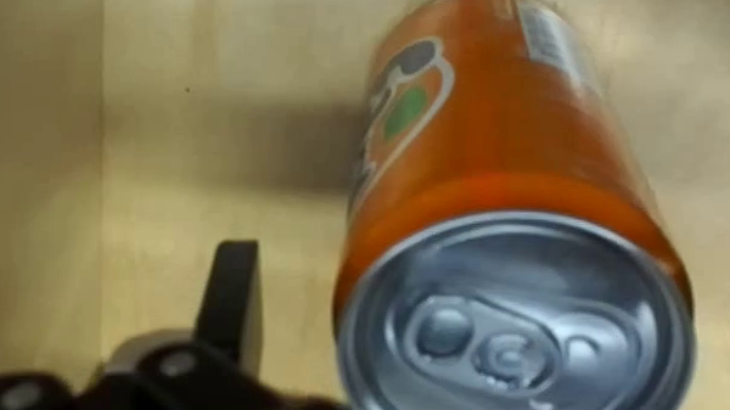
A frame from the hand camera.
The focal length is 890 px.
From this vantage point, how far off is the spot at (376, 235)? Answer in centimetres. ~13.7 cm
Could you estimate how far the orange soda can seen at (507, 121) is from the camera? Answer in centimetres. ~14.9 cm
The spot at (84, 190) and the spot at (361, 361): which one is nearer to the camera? the spot at (361, 361)
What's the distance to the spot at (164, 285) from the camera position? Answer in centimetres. ~26.7 cm
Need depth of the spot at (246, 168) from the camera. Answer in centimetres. ~24.7 cm
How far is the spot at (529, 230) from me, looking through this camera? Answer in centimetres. ~12.7 cm
